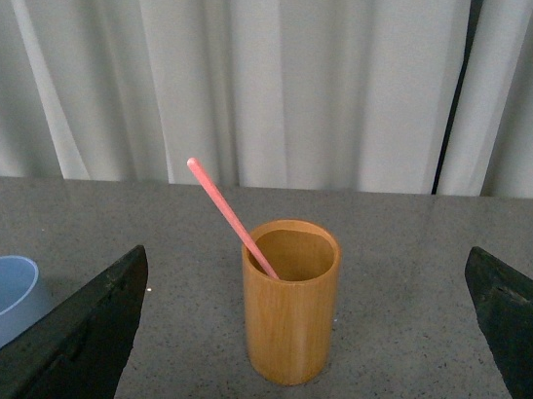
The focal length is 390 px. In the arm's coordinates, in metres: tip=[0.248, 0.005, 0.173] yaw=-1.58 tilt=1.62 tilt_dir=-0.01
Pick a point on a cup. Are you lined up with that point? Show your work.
Cup: at (289, 310)
Spot straight below the gripper: below the image
Gap right in the image ~ 0.003 m
Gap up in the image ~ 0.140 m
Image right, in the arm's axes = (cos(yaw), sin(yaw)) = (cos(-1.58), sin(-1.58)) = (-0.009, -1.000)
Image up, in the arm's axes = (-sin(yaw), cos(yaw)) = (1.000, -0.009)
Move = gap right * image right + gap up * image up = 0.003 * (-0.009, -1.000) + 0.140 * (1.000, -0.009) = (0.140, -0.004) m
Goal = tip + move = (0.248, 0.005) + (0.140, -0.004) = (0.388, 0.001) m
Length of the move = sqrt(0.140**2 + (-0.004)**2) = 0.140 m
Lined up (within 0.02 m)? 0.140 >= 0.02, so no
